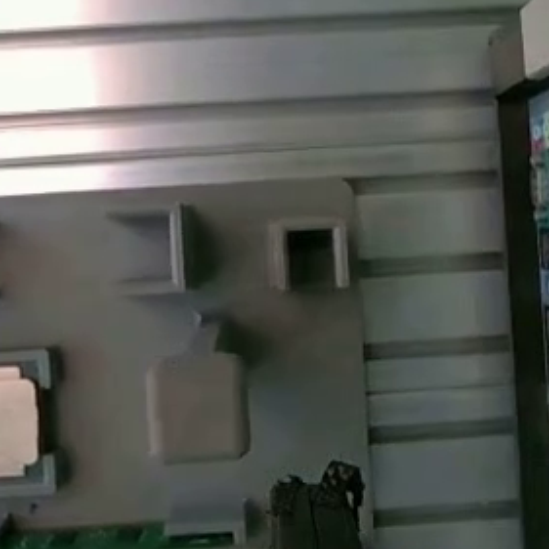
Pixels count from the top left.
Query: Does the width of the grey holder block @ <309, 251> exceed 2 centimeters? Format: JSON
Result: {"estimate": true}
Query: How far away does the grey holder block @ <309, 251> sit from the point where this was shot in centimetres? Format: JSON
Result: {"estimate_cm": 35.2}
